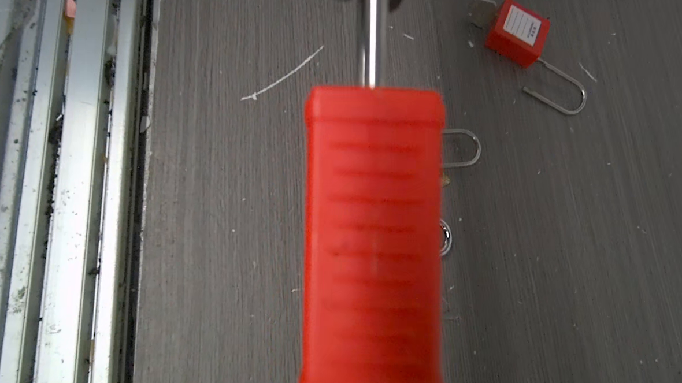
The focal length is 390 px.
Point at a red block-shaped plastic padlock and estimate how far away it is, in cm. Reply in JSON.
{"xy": [371, 378], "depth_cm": 5.6}
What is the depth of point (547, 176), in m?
0.329
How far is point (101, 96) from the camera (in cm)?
27.8
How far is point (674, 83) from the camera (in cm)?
38.1
